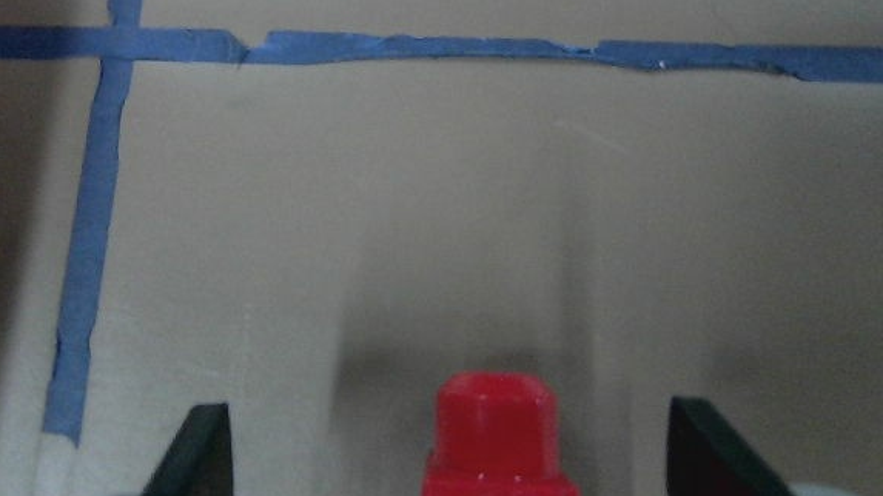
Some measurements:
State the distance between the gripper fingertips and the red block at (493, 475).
0.7in away.
